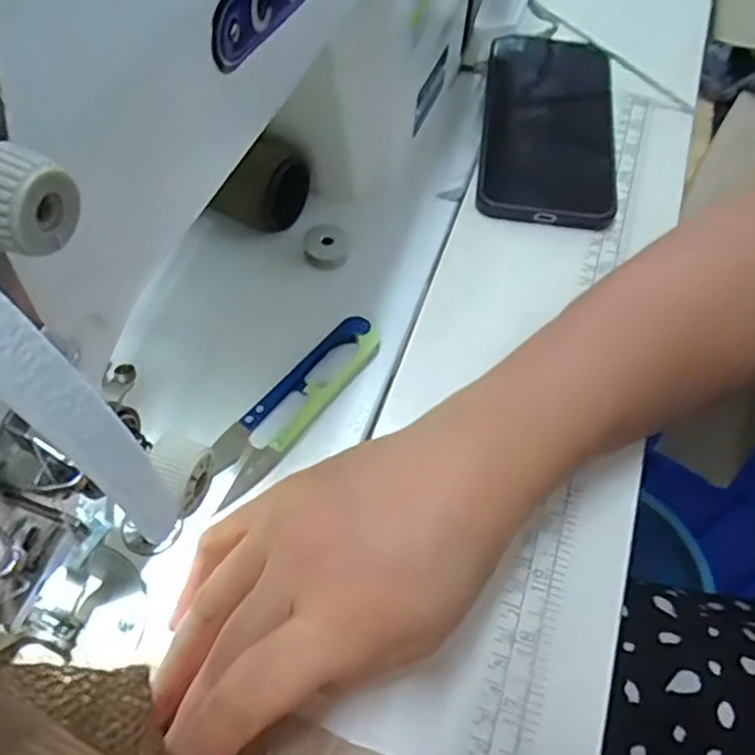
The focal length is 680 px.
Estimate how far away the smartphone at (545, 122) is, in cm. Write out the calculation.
Edge pixels: (547, 38), (549, 225)
True span parallel to the image plane ≈ 11.7 cm
Apparent span = √((549 − 547)² + (225 − 38)²) = 187 px
Depth = focal length × true span / apparent span = 680 × 11.7 / 187 = 42.5 cm
